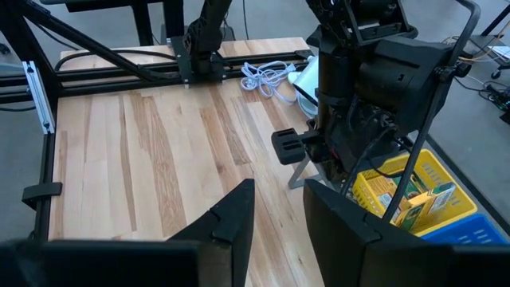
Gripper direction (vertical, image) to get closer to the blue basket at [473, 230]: down.
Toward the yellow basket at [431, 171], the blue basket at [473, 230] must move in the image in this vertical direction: up.
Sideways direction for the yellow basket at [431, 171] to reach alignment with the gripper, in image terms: left.
